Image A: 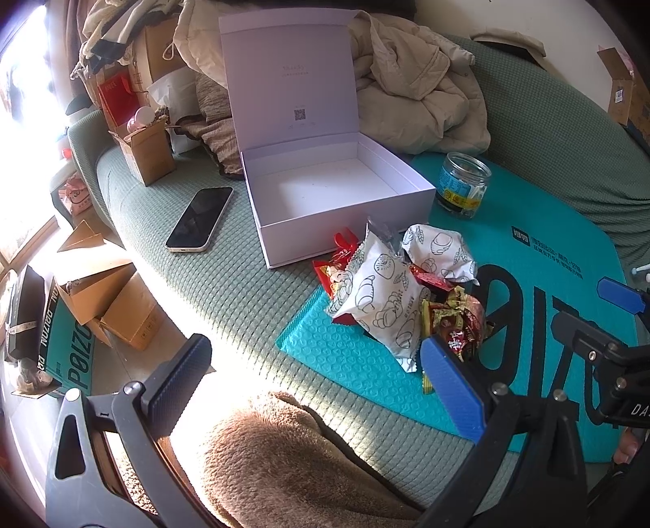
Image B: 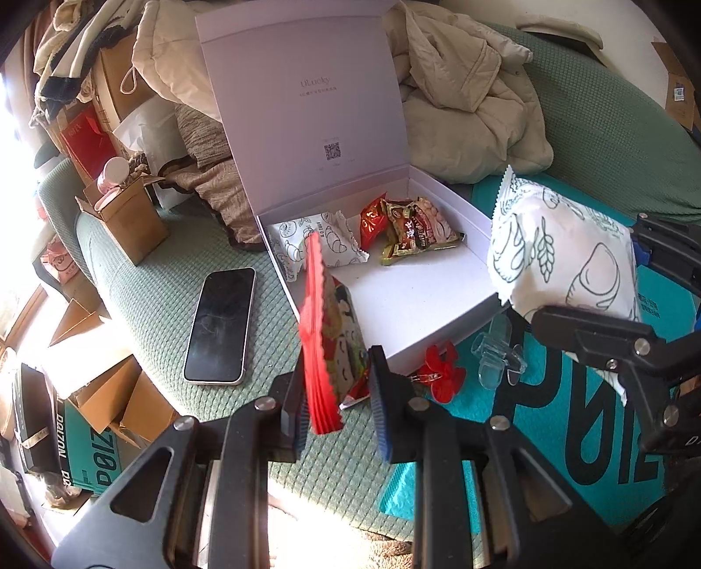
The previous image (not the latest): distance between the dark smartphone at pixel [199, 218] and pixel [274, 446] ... 31.3 centimeters
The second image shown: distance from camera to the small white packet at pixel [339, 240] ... 27.9 centimeters
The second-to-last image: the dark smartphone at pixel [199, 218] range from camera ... 33.6 centimeters
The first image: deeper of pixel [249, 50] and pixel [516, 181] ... pixel [516, 181]
